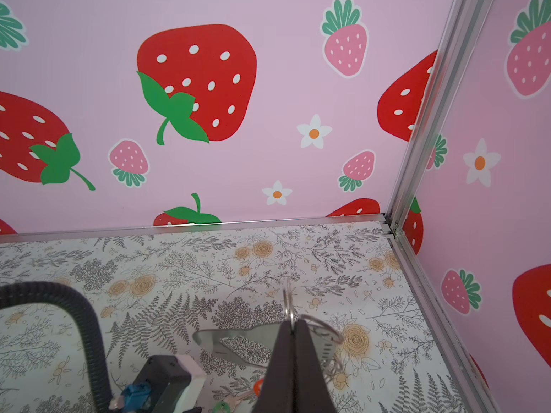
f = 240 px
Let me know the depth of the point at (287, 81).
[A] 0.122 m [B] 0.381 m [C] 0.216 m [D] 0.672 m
[B] 0.381 m
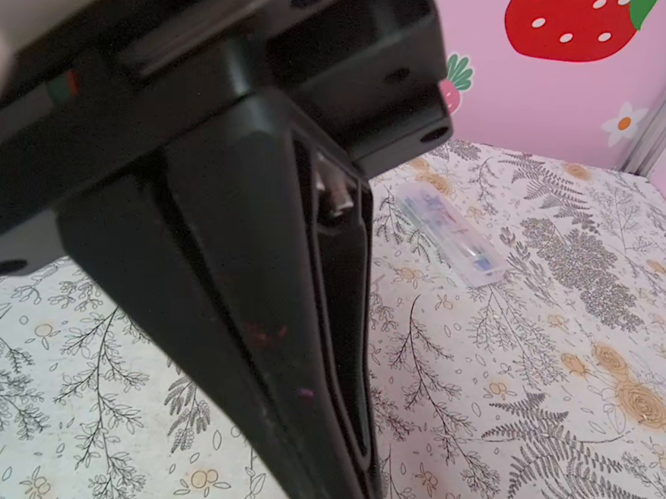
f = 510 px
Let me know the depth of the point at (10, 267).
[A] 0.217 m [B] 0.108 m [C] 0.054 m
[B] 0.108 m
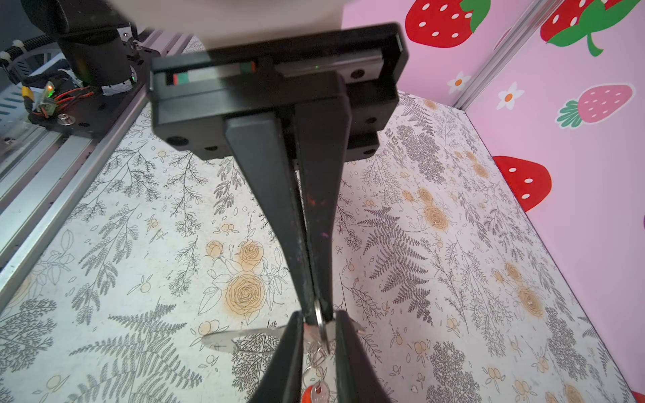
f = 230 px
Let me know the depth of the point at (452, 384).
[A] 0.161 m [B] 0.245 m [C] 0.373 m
[B] 0.245 m
